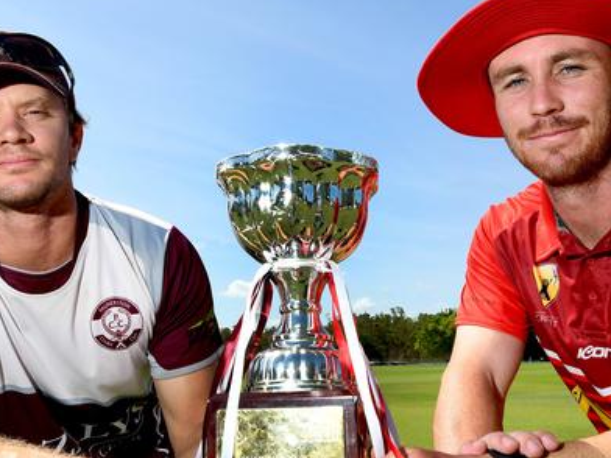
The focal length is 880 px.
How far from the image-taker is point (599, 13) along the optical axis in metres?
2.35

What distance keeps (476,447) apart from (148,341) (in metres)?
1.30

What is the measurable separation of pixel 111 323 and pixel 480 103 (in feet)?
4.35

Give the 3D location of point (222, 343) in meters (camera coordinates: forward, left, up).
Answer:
(2.78, 0.26, -0.36)

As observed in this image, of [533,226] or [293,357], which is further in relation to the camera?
[533,226]

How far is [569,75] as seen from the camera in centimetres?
239

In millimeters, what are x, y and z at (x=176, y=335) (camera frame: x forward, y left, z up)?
(2599, 380, -316)

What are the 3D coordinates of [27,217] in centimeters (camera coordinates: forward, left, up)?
(261, 82, 3)

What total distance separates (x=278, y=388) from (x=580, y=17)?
1.40 m

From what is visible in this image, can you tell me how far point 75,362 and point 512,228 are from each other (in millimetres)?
1352

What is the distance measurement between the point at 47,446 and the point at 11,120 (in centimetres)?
96

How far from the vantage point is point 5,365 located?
252 cm

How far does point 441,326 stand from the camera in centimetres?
6109

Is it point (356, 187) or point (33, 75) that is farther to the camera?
point (33, 75)

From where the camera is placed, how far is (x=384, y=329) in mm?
53469

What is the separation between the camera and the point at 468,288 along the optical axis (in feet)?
9.08

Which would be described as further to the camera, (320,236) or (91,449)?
(91,449)

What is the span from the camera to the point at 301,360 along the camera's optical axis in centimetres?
161

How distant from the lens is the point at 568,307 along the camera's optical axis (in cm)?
242

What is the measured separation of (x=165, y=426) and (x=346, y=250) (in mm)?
1337

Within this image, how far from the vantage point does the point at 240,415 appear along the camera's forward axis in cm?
152
